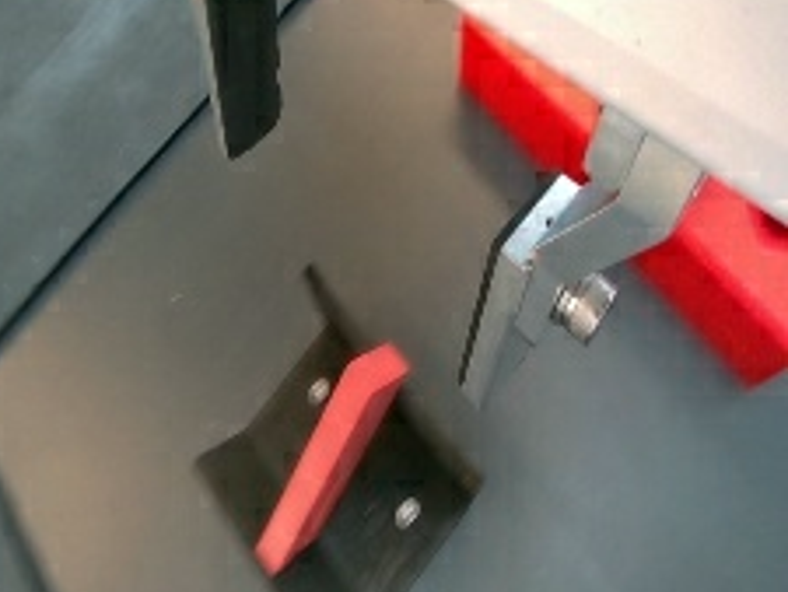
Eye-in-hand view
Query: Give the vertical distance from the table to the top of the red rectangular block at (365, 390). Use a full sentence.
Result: Measured up from the table, the highest point of the red rectangular block at (365, 390) is at 9.5 cm.
